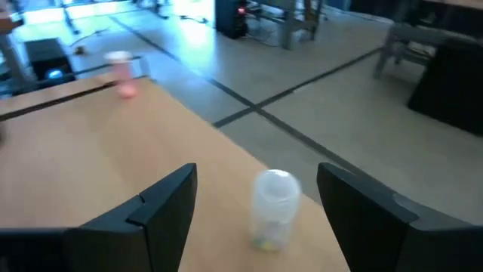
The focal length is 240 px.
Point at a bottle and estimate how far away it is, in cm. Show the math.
Pixel: (275, 197)
Opposite edges: (252, 207), (296, 213)
Apparent span = sqrt((296 - 252)^2 + (213 - 207)^2) = 44 px
Physical span: about 2.9 cm
Depth = focal length * physical span / apparent span = 240 * 2.9 / 44 = 15.8 cm
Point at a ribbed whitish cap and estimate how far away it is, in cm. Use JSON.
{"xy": [116, 57], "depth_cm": 31.8}
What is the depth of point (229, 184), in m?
0.233
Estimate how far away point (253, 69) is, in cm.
262.2
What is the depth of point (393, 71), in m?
2.666
